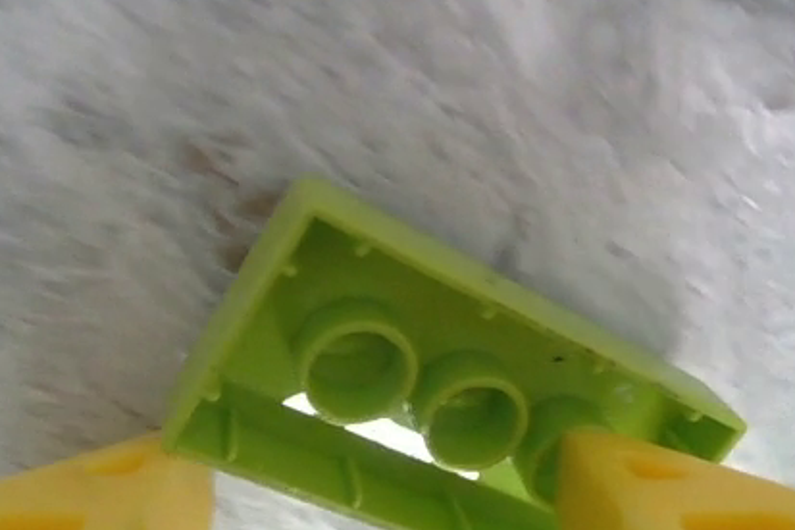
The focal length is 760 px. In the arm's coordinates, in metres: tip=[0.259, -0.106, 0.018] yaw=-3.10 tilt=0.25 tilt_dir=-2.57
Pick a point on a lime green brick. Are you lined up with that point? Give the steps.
Lime green brick: pixel (401, 359)
Spot straight below the gripper: (381, 472)
Gap right in the image ~ 0.002 m
Gap up in the image ~ 0.018 m
Image right, in the arm's axes = (cos(yaw), sin(yaw)) = (cos(-3.10), sin(-3.10)) = (-0.999, -0.042)
Image up, in the arm's axes = (-sin(yaw), cos(yaw)) = (0.042, -0.999)
Move = gap right * image right + gap up * image up = 0.002 * (-0.999, -0.042) + 0.018 * (0.042, -0.999) = (-0.001, -0.018) m
Goal = tip + move = (0.259, -0.106) + (-0.001, -0.018) = (0.258, -0.124) m
Length of the move = sqrt((-0.001)**2 + (-0.018)**2) = 0.018 m
Lined up (within 0.02 m)? 0.018 < 0.02, so yes
